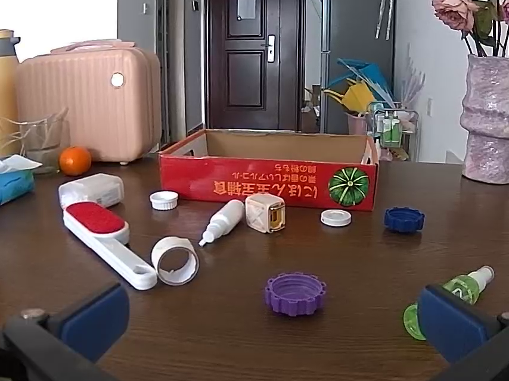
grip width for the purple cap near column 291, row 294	53 mm
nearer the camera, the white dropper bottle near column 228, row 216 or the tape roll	the tape roll
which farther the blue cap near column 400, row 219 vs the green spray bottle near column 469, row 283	the blue cap
